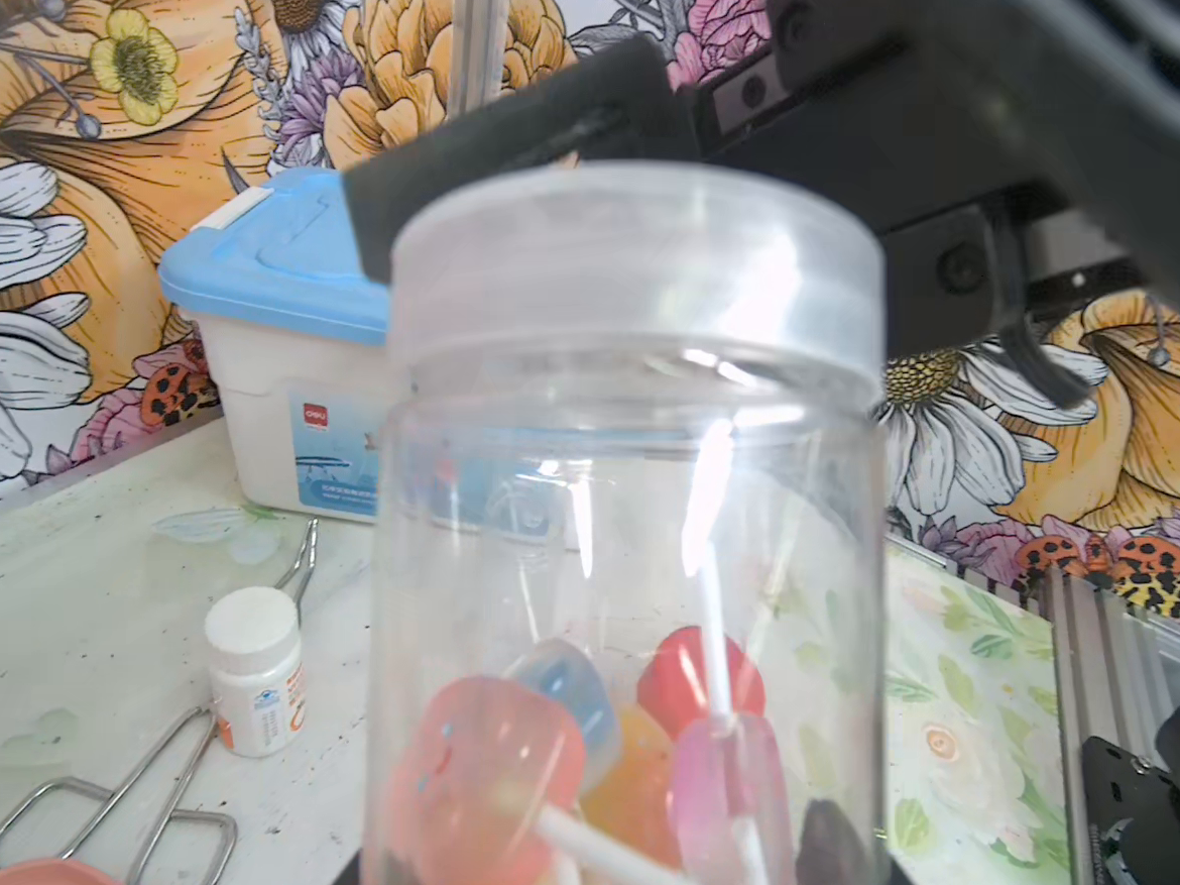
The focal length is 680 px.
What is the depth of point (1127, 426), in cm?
60.3
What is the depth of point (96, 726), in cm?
36.9
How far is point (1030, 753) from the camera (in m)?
0.49
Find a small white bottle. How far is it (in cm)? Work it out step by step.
Pixel: (251, 620)
Edge pixels: (248, 588), (266, 755)
Apparent size = √((266 − 248)² + (755 − 588)²) = 168 px
True size ≈ 8.8 cm
Depth = focal length × true size / apparent size = 680 × 8.8 / 168 = 35.6 cm
